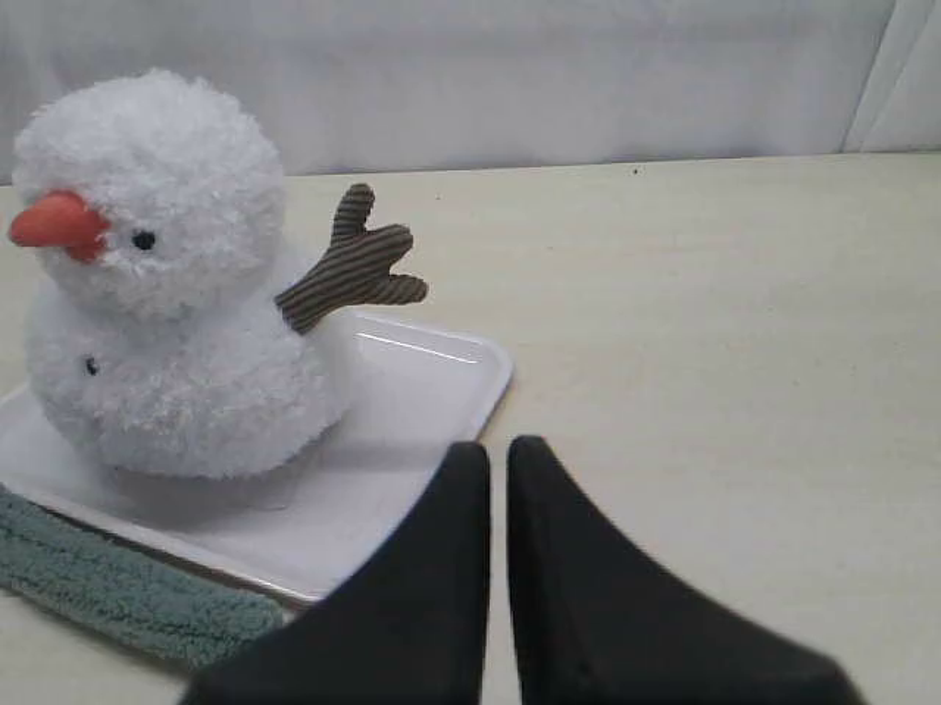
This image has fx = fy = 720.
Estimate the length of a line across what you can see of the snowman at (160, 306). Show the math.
Physical size ≈ 16.0 cm
Edge pixels: (70, 443), (269, 143)
Apparent size = √((269 - 70)² + (443 - 143)²) = 360 px
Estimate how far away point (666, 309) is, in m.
0.48
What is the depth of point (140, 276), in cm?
26.8
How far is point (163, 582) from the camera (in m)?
0.30
